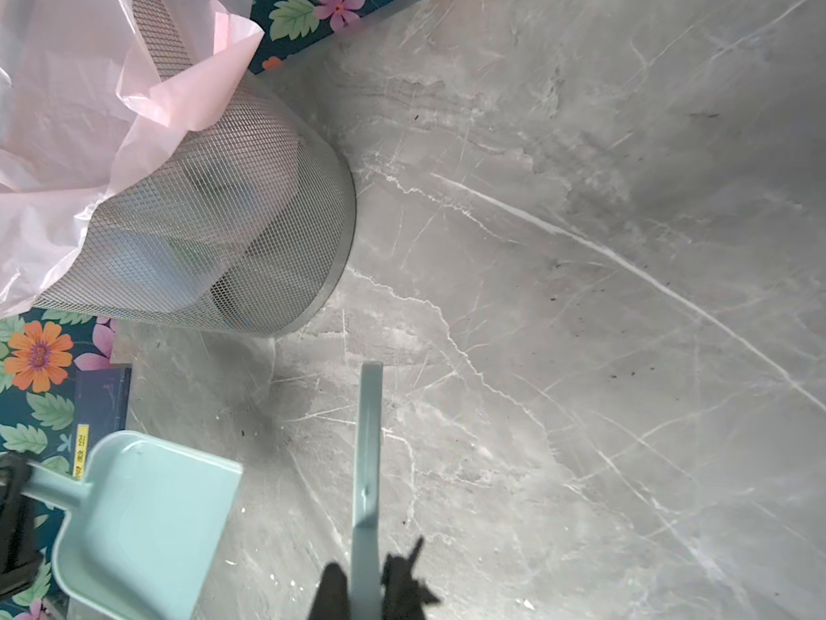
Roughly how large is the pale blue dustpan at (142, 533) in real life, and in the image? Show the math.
Physical size ≈ 15.6 cm
Opposite edges: (24, 489), (211, 559)
Apparent size = √((211 − 24)² + (559 − 489)²) = 200 px
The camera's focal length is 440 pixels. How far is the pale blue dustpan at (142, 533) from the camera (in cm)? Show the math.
Distance from the camera = focal length × physical size ÷ apparent size = 440 × 15.6 ÷ 200 = 34.3 cm
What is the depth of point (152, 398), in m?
0.605
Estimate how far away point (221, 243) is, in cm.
34.6
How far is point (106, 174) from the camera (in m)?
0.233
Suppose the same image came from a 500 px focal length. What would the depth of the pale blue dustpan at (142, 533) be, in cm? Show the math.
Distance from the camera = focal length × physical size ÷ apparent size = 500 × 15.6 ÷ 200 = 39.0 cm
